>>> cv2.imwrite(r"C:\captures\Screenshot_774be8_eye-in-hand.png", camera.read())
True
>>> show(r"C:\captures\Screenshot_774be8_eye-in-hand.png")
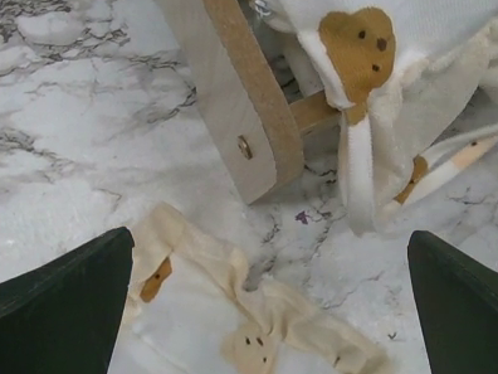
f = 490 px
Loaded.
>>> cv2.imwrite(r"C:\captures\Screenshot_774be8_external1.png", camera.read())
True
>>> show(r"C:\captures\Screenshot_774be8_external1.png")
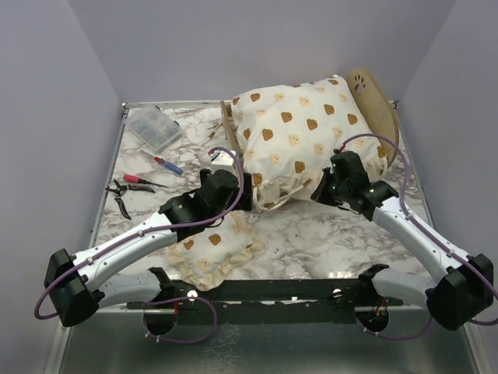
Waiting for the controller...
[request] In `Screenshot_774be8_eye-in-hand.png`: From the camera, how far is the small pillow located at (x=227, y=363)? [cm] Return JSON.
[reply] {"answer_cm": 26.1}
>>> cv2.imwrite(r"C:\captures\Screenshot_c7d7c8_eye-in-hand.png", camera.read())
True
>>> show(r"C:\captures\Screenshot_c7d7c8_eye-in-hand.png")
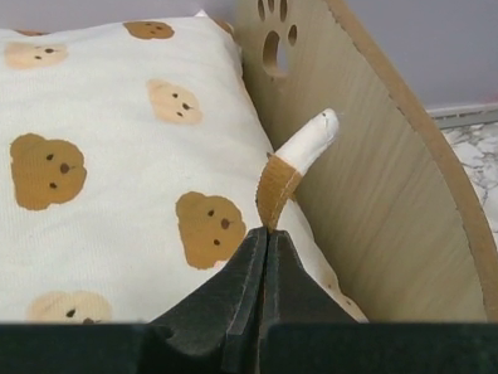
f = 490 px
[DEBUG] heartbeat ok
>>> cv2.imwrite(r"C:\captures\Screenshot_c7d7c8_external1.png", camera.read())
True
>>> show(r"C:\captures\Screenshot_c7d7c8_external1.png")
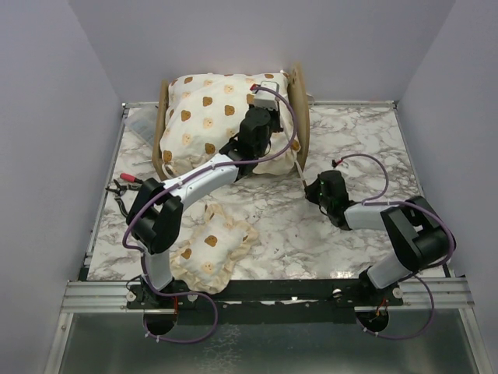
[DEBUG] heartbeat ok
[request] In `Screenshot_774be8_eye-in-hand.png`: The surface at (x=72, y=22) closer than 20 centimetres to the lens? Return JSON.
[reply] {"answer": false}
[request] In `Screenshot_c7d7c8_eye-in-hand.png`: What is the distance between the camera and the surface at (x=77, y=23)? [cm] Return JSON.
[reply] {"answer_cm": 42.1}
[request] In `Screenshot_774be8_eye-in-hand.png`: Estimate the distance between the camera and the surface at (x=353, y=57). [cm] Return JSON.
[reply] {"answer_cm": 19.3}
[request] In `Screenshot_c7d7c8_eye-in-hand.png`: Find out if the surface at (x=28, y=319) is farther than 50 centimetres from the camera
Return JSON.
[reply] {"answer": false}
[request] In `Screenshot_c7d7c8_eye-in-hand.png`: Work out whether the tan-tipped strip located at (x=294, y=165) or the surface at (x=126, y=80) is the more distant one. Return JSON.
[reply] {"answer": "surface at (x=126, y=80)"}
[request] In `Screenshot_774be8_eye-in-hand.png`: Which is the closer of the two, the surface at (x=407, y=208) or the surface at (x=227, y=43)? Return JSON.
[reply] {"answer": "surface at (x=227, y=43)"}
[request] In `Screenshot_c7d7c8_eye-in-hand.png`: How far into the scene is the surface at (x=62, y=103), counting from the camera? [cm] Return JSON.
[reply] {"answer_cm": 26.5}
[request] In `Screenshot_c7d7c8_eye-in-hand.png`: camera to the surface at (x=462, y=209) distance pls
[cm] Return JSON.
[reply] {"answer_cm": 19.8}
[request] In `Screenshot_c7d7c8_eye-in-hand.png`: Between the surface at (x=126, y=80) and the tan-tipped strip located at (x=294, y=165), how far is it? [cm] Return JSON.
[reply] {"answer_cm": 18.2}
